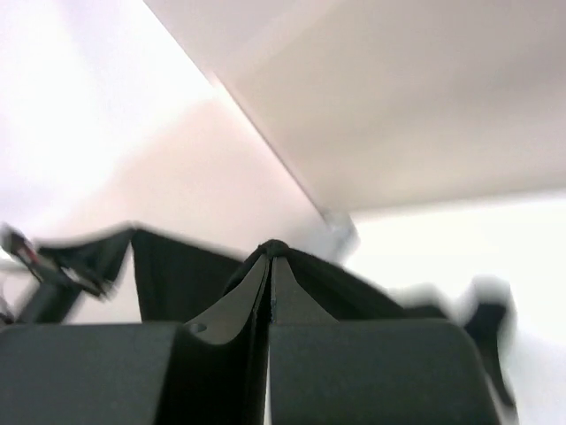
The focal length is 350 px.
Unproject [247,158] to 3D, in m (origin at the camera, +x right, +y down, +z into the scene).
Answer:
(-0.113, -0.171, 1.051)

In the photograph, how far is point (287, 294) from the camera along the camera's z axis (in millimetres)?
98

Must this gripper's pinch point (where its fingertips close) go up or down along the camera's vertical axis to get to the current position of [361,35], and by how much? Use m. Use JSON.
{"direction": "up", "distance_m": 0.362}

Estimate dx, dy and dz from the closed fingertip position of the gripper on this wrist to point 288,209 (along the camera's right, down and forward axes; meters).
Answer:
(0.019, -0.040, 0.994)

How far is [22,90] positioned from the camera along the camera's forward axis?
2.381 ft

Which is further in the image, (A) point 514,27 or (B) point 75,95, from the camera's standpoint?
(B) point 75,95

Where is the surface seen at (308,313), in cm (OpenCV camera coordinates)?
(0.6, 2.4, 8.3)

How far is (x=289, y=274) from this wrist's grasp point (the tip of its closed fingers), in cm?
3.2

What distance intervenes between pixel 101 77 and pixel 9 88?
0.598ft

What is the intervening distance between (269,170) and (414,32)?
599mm

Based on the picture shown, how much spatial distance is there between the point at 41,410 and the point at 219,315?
5.5 cm

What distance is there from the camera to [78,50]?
79.4 centimetres

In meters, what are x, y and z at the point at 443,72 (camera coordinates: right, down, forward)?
(0.291, -0.262, 0.630)

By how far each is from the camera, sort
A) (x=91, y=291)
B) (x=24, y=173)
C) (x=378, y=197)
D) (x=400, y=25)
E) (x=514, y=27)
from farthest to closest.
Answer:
(x=378, y=197)
(x=24, y=173)
(x=400, y=25)
(x=514, y=27)
(x=91, y=291)

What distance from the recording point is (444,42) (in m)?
0.592

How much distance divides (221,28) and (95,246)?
0.627 meters

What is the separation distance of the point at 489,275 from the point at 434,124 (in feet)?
1.044

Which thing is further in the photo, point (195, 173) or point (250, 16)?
point (195, 173)

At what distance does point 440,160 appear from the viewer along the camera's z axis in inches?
30.71

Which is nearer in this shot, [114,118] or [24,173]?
[24,173]

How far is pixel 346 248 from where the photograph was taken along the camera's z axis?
0.973 metres

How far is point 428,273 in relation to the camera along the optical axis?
73.1cm

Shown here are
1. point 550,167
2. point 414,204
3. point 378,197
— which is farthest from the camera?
point 378,197

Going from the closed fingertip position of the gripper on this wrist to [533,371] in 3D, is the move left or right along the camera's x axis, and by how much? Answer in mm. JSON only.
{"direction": "right", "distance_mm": 359}

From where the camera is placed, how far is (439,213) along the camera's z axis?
2.751ft

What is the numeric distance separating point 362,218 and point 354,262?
0.570ft

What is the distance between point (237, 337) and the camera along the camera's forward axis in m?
0.066
